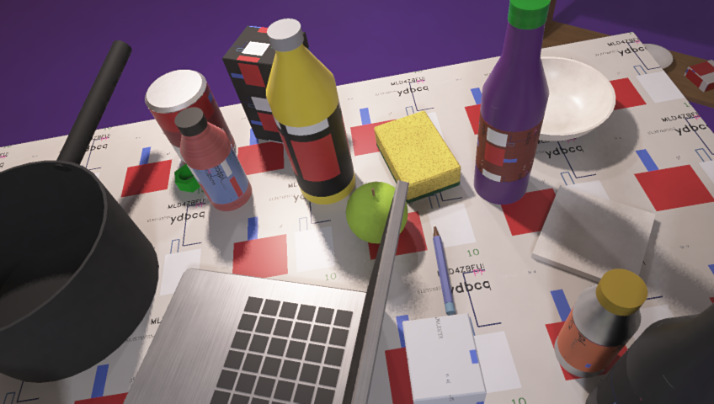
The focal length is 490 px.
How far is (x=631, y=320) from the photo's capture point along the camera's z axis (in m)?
0.35

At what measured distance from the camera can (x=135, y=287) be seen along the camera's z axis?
0.50m

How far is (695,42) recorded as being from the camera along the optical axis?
154.1cm

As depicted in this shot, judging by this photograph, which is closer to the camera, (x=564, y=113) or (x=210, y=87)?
(x=564, y=113)

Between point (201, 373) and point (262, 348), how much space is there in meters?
0.06

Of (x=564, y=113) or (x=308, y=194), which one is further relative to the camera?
(x=564, y=113)

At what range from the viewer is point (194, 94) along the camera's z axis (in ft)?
1.84

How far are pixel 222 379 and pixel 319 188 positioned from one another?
222mm

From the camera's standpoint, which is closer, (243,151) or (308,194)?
(308,194)

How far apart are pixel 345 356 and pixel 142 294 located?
0.23 metres

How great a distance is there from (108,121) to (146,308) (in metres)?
1.39

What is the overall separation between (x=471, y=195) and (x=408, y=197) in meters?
0.07

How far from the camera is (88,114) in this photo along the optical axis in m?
0.54

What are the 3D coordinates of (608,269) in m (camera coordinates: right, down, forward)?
(0.244, 0.066, 0.476)

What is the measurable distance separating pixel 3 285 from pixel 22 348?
18.3 centimetres

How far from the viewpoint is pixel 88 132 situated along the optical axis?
0.54 meters

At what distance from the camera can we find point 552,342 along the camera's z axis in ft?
1.48

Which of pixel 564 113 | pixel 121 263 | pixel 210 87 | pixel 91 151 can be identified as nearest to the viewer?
pixel 121 263

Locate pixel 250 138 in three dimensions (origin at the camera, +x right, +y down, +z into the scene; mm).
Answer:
(-144, -86, 664)

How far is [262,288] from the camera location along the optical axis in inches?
20.09

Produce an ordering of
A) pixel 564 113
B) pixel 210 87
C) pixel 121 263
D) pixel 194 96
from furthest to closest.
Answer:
pixel 210 87 > pixel 564 113 > pixel 194 96 > pixel 121 263

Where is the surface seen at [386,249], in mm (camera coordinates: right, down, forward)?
(18, 30, 304)

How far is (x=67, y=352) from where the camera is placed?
0.46m
